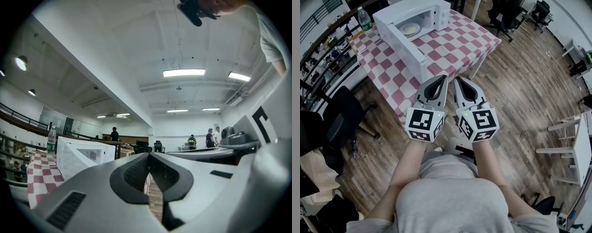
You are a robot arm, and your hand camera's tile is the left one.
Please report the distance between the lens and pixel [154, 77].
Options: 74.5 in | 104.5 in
104.5 in
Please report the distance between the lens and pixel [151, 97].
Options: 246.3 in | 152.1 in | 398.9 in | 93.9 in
152.1 in
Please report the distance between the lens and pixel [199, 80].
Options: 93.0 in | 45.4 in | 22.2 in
93.0 in
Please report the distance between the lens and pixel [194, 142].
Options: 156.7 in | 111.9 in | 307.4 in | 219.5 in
111.9 in
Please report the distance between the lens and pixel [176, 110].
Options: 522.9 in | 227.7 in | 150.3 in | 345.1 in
150.3 in
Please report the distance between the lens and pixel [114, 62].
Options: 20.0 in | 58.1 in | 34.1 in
58.1 in
